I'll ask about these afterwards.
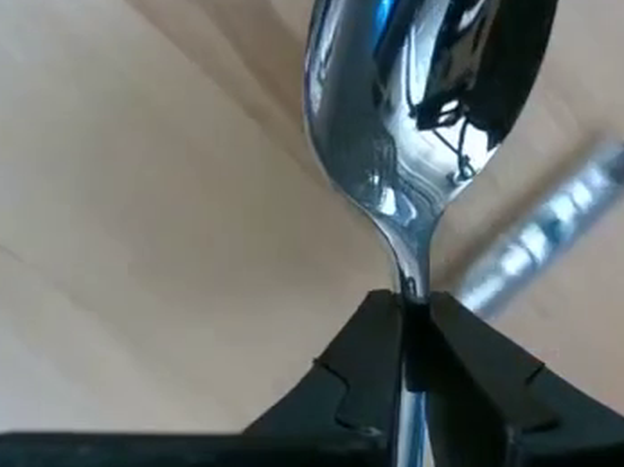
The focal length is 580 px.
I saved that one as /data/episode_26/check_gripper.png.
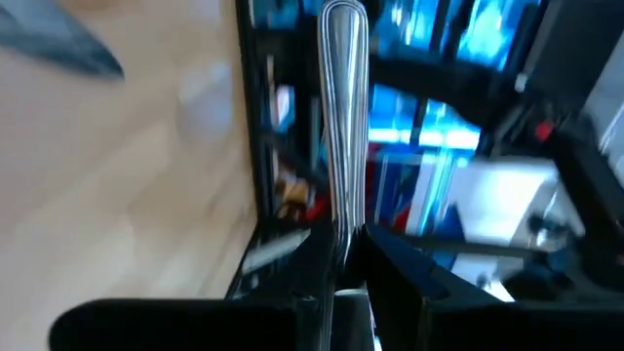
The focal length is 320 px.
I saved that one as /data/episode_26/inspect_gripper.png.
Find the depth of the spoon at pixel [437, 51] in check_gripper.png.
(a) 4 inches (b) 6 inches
a
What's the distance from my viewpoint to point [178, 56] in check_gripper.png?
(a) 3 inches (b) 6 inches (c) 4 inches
c
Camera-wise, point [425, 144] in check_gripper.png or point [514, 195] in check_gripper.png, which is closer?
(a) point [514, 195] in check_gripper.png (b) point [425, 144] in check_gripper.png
b
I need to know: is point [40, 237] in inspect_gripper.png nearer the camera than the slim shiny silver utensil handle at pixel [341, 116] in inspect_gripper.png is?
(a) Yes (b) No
b
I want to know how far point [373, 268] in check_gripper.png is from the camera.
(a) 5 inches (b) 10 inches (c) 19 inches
a
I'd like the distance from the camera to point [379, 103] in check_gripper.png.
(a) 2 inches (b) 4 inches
b
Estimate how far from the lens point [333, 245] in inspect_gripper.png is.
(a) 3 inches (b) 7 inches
a
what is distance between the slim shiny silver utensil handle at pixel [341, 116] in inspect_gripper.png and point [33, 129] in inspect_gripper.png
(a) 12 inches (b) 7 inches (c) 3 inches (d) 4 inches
b
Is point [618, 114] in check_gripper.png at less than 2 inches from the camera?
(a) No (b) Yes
a
